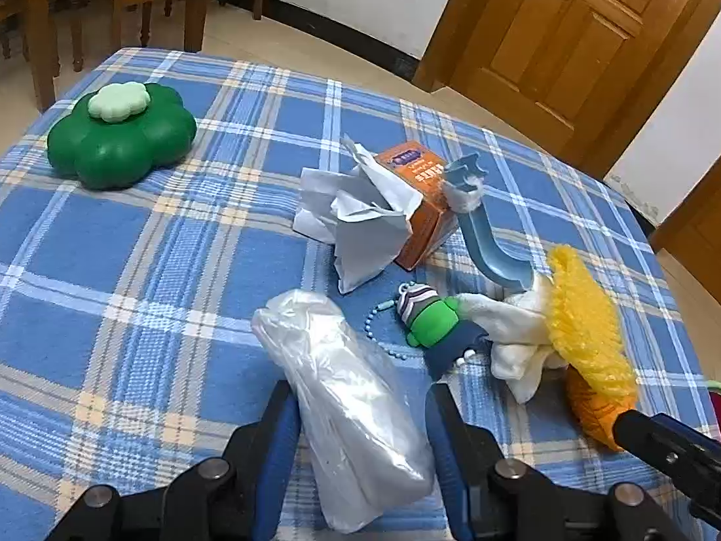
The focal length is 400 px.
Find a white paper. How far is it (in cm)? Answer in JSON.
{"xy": [359, 211], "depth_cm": 15.6}
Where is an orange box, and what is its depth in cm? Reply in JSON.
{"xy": [410, 162], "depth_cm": 20.2}
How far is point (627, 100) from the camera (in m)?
1.380
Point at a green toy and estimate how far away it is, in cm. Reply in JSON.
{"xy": [94, 150], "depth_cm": 17.0}
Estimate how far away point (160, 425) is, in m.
0.133
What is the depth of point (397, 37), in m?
1.649
